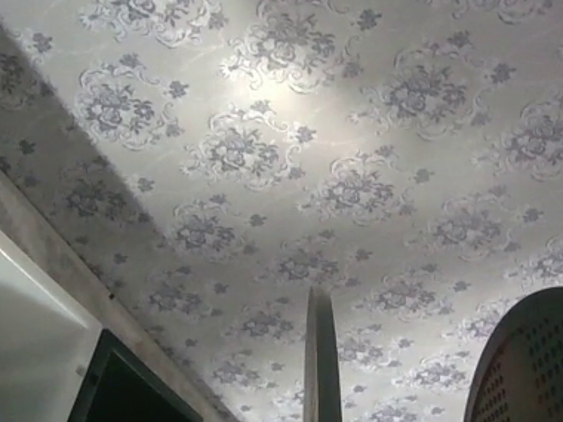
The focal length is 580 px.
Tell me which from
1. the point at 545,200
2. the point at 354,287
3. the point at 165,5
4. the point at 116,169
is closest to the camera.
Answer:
the point at 165,5

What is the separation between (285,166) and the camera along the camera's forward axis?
416 mm

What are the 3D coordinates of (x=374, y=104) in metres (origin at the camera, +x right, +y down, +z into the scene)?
(0.060, -0.068, 0.376)

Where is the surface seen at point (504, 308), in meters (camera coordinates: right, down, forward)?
(0.188, 0.082, 0.474)

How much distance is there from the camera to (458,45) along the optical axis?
0.344 m

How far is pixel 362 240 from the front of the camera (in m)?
0.449

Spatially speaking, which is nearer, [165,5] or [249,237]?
[165,5]

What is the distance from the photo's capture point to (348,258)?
0.462 m

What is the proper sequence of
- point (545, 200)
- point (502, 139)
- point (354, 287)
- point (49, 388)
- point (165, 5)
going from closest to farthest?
point (49, 388)
point (165, 5)
point (502, 139)
point (545, 200)
point (354, 287)

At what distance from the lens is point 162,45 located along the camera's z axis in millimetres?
371

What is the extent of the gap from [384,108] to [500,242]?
144 mm

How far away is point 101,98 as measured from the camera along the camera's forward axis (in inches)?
15.77

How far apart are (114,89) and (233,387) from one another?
1.102ft

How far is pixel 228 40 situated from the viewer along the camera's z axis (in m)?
0.363

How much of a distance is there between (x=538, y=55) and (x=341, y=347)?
12.12 inches

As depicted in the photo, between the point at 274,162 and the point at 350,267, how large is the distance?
11.3cm

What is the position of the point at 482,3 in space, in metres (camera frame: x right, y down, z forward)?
(0.113, -0.116, 0.328)

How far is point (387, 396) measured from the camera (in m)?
0.574

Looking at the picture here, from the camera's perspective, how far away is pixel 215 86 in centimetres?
38.3

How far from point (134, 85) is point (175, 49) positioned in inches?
1.58

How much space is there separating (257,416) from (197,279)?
0.707ft

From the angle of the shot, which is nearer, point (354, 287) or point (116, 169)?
point (116, 169)

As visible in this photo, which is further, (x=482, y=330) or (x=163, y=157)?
(x=482, y=330)
